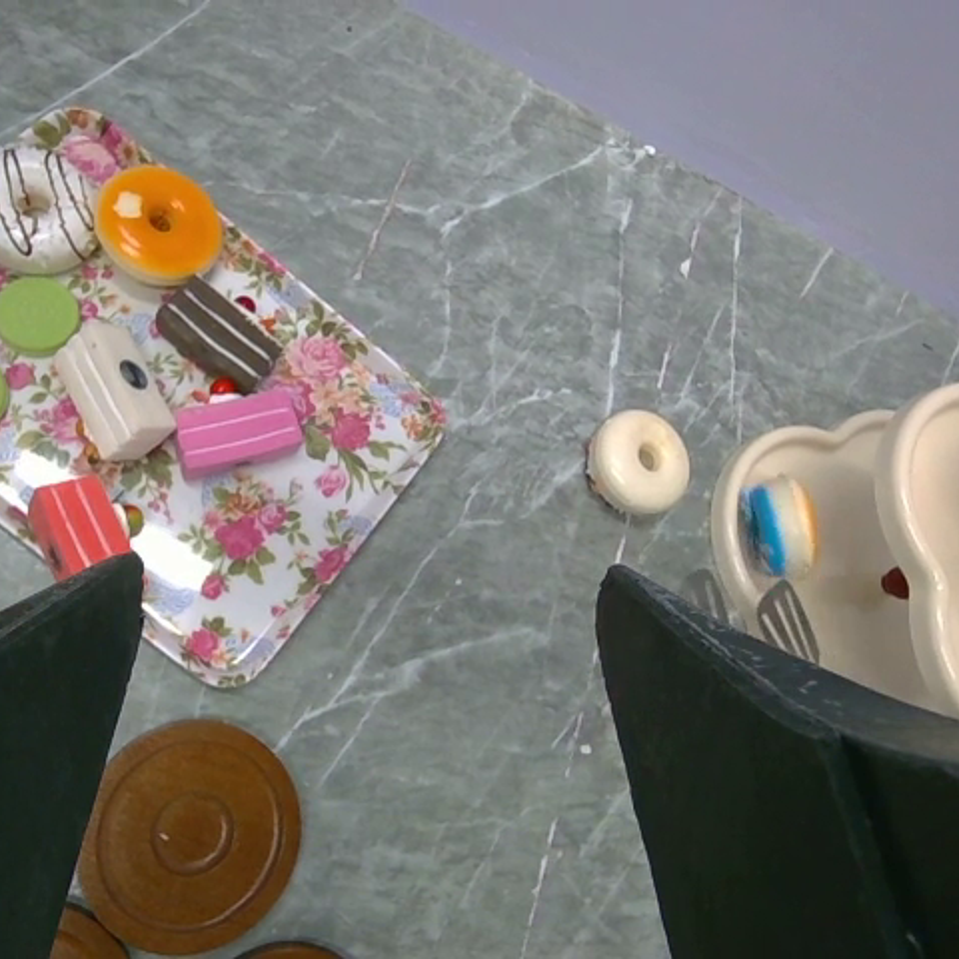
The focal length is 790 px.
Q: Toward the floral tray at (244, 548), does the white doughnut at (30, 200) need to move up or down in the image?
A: down
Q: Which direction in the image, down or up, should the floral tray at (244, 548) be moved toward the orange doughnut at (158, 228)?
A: up
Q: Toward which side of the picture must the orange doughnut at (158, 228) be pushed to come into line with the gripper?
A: right
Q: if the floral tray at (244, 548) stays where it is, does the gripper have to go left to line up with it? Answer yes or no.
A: yes
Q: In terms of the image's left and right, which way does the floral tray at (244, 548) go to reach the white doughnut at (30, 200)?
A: left
